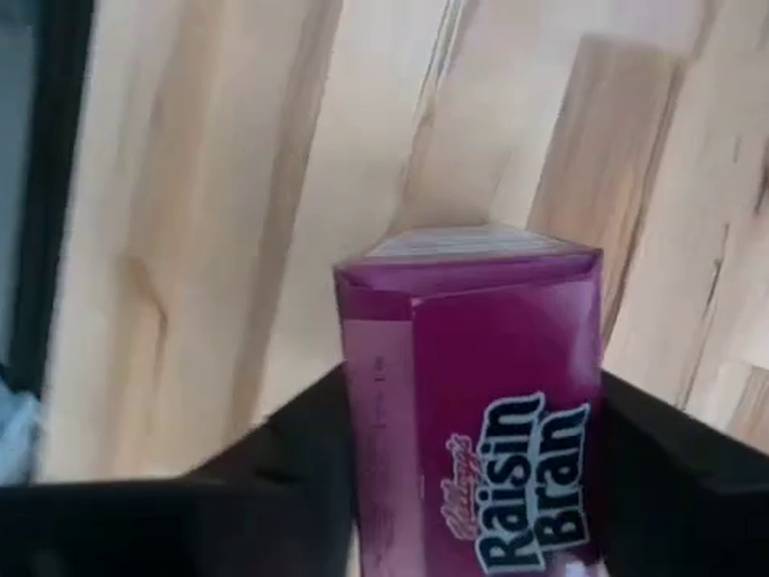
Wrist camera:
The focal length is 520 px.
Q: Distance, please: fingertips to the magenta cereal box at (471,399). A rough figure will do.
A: 4 centimeters
